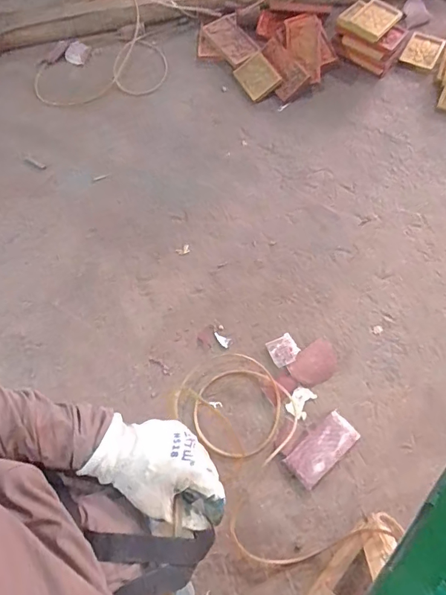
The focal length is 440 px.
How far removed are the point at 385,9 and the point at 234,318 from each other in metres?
1.320

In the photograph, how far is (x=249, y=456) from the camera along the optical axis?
124.6 cm

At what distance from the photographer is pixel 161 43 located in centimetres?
179.5

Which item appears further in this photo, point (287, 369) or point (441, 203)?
point (441, 203)

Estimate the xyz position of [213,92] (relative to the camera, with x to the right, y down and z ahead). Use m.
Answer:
(-0.037, -0.818, 1.732)

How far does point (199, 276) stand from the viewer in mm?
1459

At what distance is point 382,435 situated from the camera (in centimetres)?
127.8

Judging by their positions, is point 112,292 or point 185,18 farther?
point 185,18

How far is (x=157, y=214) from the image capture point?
156.0 cm

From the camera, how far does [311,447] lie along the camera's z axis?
124.8 centimetres

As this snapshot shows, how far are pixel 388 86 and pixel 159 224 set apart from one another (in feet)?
3.465

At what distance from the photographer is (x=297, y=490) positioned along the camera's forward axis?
4.002 feet

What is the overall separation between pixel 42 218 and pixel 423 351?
1.349 m

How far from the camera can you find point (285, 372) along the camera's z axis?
52.24 inches

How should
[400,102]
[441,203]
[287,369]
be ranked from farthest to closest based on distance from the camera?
[400,102]
[441,203]
[287,369]

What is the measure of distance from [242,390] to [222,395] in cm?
6.1

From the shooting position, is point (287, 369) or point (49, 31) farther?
point (49, 31)

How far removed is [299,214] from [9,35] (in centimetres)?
139.2

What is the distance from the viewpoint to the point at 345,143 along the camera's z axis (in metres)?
1.616

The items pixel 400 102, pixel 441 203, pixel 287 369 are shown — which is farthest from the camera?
pixel 400 102

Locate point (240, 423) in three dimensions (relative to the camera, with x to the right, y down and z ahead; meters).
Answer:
(0.052, 0.372, 1.290)

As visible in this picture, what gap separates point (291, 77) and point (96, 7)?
32.77 inches

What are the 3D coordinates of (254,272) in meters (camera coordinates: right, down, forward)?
(0.104, -0.085, 1.467)
